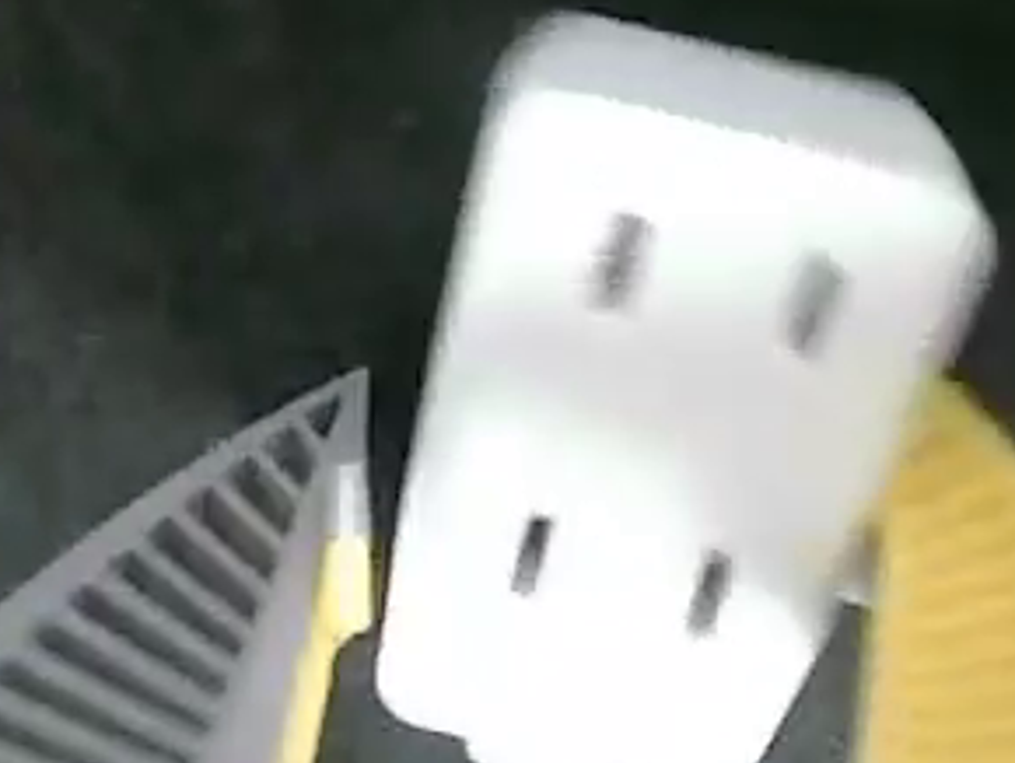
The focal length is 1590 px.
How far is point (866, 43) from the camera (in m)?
0.108
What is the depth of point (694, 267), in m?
0.093
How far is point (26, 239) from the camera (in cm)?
11.9
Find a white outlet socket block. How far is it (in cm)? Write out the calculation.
Position in the image: (722, 260)
Edges: (432, 372), (885, 480)
Apparent span = √((885 − 432)² + (480 − 372)²) = 466 px
Actual span ≈ 2.9 cm
Depth = focal length × actual span / apparent span = 1590 × 2.9 / 466 = 9.9 cm
